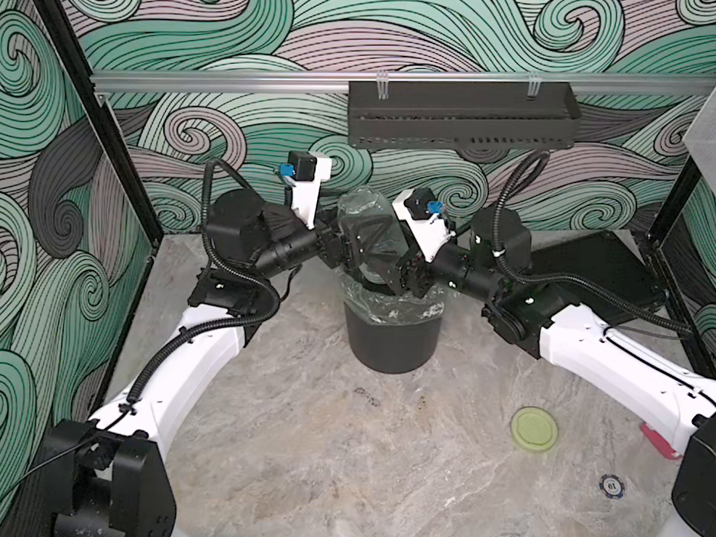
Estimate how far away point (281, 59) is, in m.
0.951
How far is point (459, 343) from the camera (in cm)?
105.3
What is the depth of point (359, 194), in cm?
73.7
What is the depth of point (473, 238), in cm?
61.5
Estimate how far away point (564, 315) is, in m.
0.586
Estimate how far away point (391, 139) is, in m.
1.057
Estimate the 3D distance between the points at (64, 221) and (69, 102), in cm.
21.5
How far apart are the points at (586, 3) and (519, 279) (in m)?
0.553
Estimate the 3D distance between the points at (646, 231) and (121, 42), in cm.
118.9
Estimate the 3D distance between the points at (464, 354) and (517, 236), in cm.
48.6
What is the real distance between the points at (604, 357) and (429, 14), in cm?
65.1
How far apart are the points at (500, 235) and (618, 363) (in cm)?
17.8
